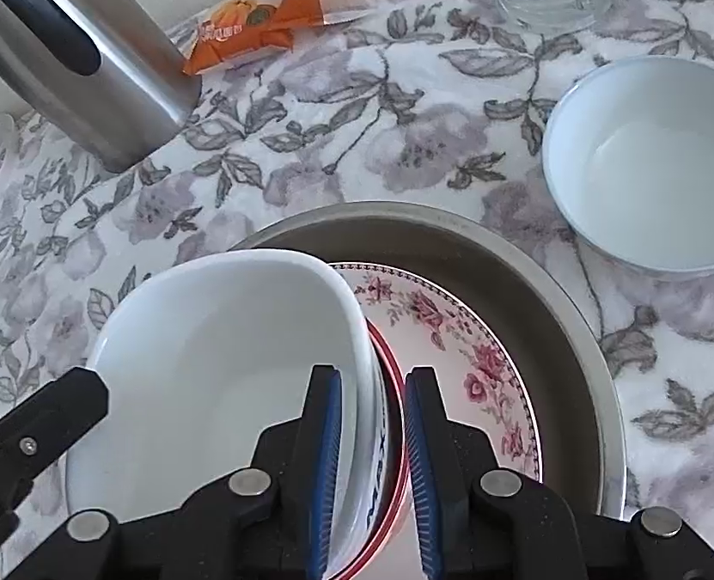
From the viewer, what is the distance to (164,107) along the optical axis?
408mm

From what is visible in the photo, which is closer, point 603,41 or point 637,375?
point 637,375

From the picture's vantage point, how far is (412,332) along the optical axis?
0.226 meters

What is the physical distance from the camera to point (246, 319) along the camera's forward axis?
174 mm

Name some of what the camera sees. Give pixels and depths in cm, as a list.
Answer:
- round white bowl [668,166]: 21.9 cm
- metal pan [569,325]: 17.7 cm
- floral plate [466,368]: 20.7 cm

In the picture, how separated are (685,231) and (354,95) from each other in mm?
236

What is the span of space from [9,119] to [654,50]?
30.13 inches

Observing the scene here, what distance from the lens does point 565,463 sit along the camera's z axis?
163 mm

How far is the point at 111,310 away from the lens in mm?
371

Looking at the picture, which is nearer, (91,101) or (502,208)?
(502,208)

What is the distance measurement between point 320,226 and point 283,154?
135 mm

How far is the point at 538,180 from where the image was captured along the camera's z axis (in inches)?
10.65

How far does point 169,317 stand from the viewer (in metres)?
0.177

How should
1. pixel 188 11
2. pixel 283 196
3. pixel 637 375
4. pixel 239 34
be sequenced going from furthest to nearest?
1. pixel 188 11
2. pixel 239 34
3. pixel 283 196
4. pixel 637 375

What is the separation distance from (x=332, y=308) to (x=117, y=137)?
1.137 ft

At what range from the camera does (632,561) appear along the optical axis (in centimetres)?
6.4

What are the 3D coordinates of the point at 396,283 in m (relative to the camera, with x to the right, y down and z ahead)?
(0.016, -0.003, 0.219)

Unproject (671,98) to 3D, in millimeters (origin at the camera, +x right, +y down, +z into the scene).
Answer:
(155, -91, 213)
